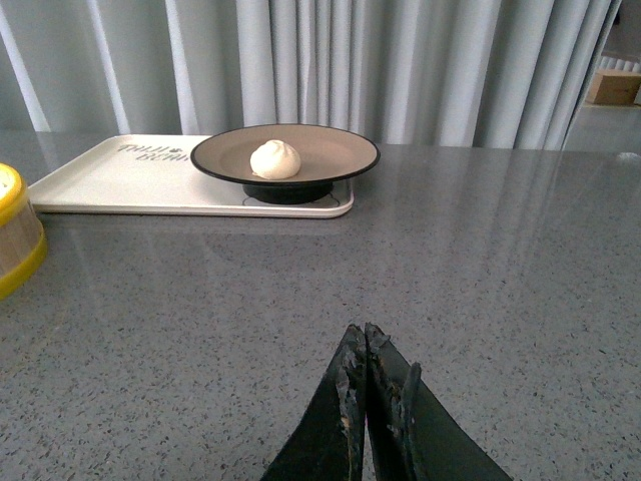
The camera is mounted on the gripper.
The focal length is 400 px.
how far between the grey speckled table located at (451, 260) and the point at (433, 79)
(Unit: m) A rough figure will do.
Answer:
~0.43 m.
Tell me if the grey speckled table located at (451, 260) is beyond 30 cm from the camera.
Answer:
Yes.
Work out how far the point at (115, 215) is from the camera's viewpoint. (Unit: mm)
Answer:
~441 mm.
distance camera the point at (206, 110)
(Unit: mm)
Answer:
~686 mm.
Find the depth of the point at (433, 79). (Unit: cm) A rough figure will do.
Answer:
~68 cm.
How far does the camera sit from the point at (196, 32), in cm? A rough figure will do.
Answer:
~62 cm.
